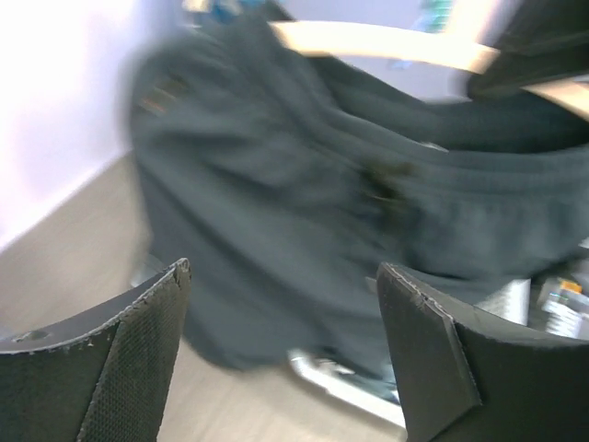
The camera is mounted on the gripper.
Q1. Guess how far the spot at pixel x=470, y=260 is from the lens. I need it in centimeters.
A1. Looks like 29.4 centimetres.

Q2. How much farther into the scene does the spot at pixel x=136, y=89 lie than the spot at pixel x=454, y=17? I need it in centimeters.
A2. The gap is 3.7 centimetres.

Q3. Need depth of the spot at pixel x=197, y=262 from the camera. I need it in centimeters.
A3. Its depth is about 35.2 centimetres.

